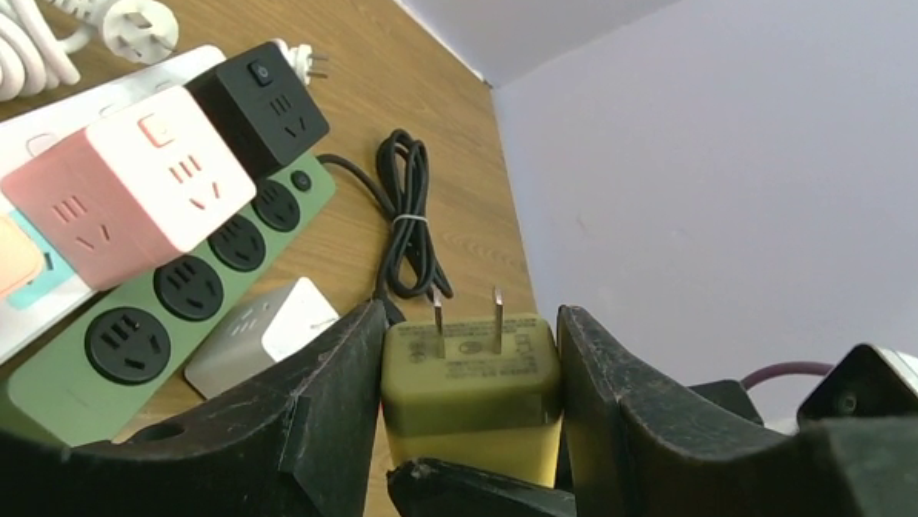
If you kept only the pixel columns with index below width / 2, would the green power strip near (59,399) still be visible?
A: yes
B: no
A
From the camera's view, which side of the gripper is the green power strip near (59,399) on, right or left?
A: left
B: right
A
